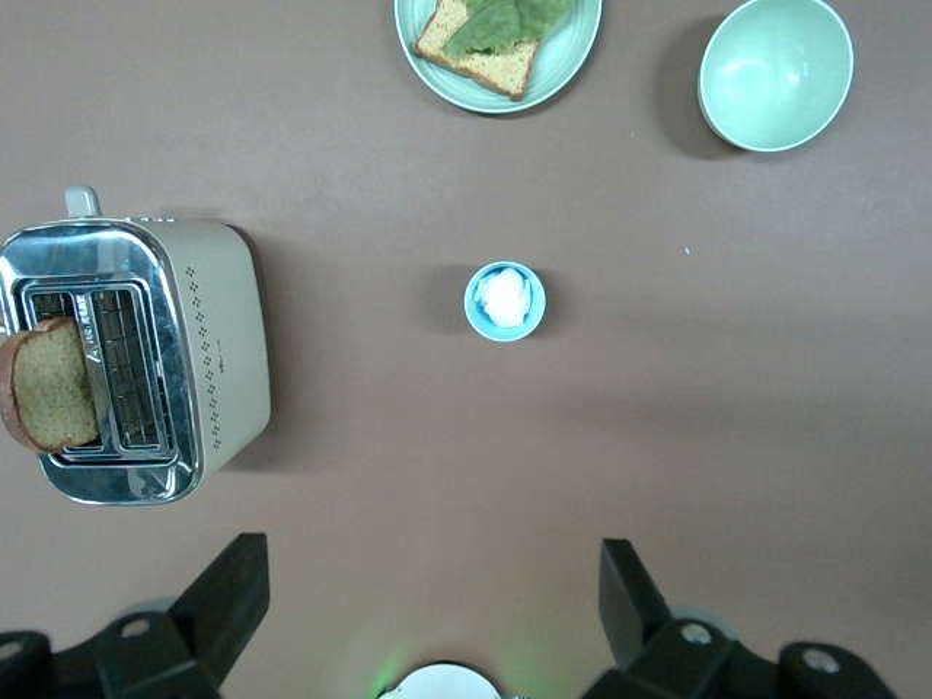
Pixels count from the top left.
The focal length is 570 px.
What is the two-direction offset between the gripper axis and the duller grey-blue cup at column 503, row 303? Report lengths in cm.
Right: 4 centimetres and up: 8 centimetres

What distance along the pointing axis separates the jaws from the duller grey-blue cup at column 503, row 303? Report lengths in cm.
44 centimetres

